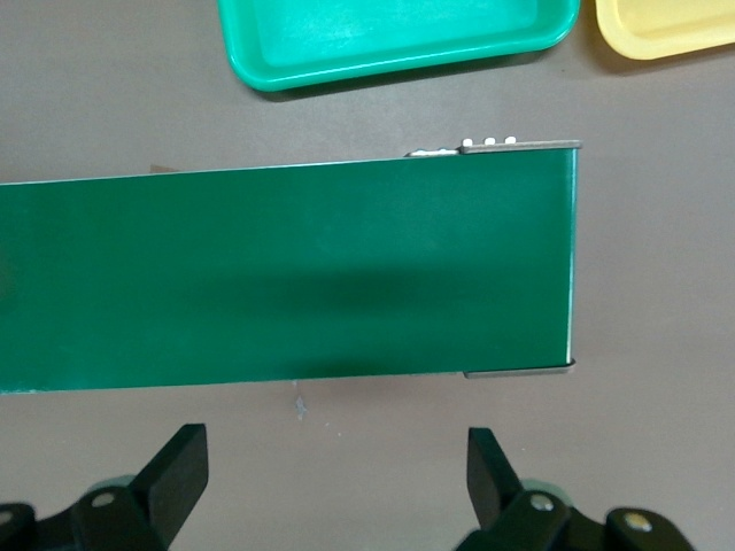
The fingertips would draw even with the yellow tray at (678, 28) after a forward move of 18.3 cm.
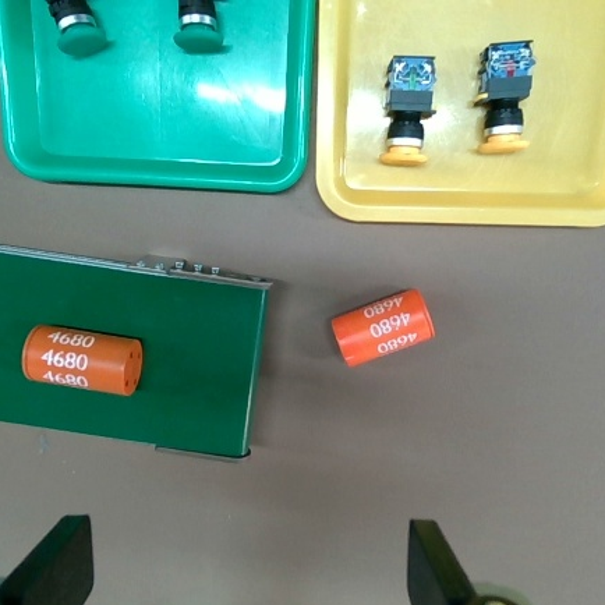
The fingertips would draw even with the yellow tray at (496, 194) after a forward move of 31.1 cm.
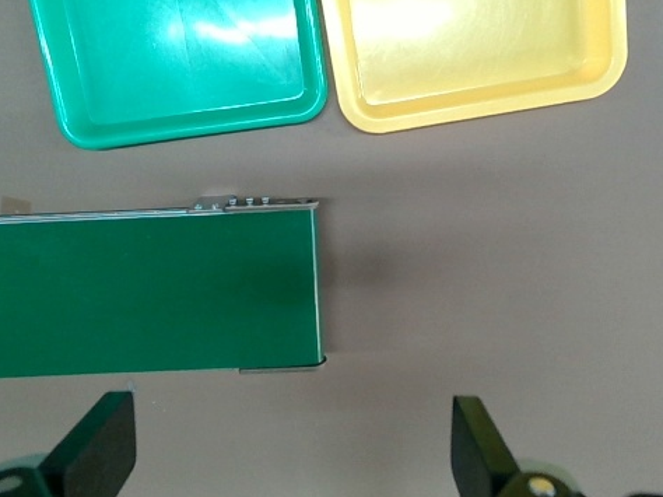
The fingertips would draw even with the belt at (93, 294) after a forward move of 32.1 cm.
